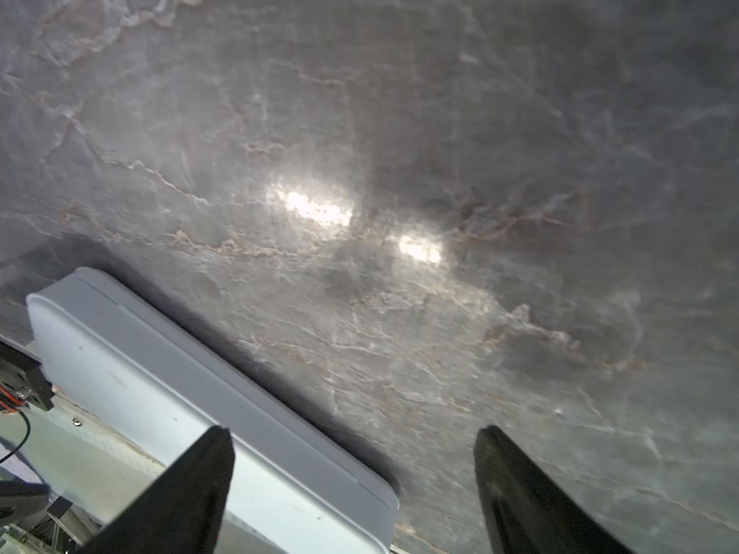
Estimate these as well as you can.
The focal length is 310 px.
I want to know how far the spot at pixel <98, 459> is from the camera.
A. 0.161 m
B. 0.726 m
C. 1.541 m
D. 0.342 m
D.
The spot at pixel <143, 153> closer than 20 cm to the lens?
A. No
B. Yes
B.
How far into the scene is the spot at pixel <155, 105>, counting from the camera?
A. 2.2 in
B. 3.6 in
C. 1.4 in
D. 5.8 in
B.
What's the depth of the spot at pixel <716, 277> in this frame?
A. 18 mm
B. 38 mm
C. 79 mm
C.
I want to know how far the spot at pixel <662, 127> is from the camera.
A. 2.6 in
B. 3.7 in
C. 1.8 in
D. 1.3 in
A.
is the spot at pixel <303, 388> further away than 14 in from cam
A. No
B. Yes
A.
